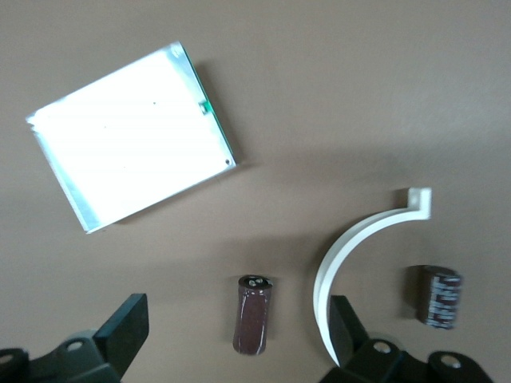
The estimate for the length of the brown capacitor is 2.6 inches.
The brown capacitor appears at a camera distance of 10.4 inches.
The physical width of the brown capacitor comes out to 1.1 inches.
